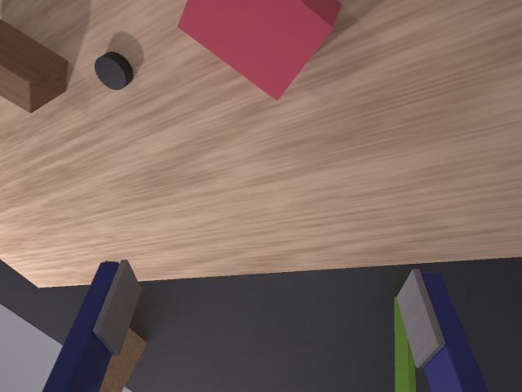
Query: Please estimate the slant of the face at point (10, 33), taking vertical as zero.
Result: 0°.
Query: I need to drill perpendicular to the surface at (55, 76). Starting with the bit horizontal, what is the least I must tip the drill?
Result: 0°.
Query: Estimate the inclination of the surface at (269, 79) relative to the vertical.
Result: 90°.
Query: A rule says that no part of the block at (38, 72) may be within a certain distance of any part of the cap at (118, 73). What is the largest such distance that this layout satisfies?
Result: 37 mm.
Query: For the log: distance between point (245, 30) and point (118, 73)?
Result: 145 mm.
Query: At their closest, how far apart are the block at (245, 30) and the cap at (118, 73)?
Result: 94 mm.
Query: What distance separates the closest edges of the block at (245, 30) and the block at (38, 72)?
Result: 155 mm.
